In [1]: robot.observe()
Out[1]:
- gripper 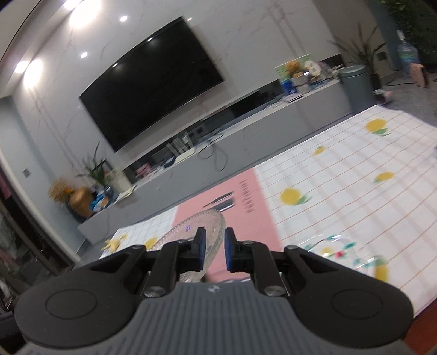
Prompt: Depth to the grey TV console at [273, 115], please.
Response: 4.7 feet

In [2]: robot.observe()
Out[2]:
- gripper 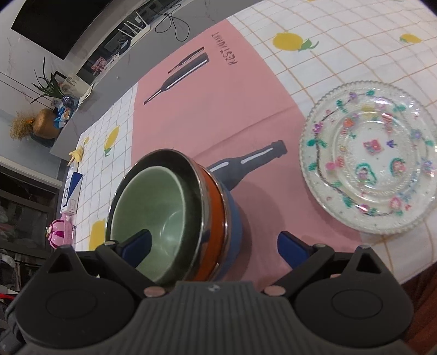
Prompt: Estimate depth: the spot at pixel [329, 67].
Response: 0.7 feet

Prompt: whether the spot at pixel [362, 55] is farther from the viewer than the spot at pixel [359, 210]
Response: yes

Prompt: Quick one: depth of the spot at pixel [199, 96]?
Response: 1.1 feet

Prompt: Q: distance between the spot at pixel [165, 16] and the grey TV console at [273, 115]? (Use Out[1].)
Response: 4.1 feet

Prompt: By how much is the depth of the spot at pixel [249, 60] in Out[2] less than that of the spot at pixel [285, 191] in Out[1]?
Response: 0.6 feet

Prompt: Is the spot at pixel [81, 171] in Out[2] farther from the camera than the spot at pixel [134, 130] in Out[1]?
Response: no

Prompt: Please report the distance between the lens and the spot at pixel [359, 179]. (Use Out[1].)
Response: 1.1 feet

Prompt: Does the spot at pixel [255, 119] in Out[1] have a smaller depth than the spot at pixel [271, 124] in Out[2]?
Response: no

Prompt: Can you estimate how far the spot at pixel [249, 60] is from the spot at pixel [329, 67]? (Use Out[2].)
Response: 0.4 feet

